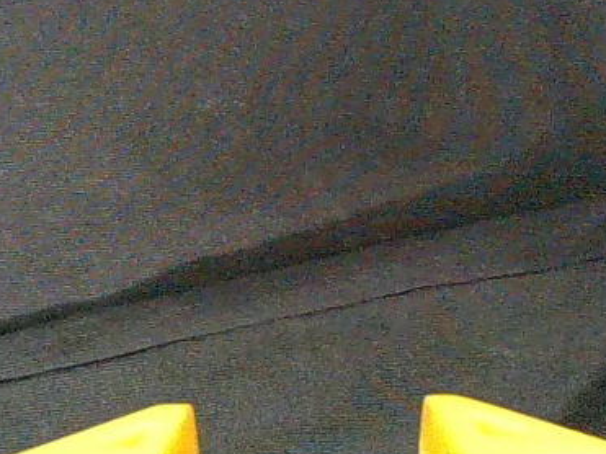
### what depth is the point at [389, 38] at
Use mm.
132

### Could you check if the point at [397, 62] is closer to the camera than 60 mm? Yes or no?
no

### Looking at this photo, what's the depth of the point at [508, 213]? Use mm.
137

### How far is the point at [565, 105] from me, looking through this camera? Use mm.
131

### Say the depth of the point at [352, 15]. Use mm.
132

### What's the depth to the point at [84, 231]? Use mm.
150

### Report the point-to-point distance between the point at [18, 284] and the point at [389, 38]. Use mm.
105

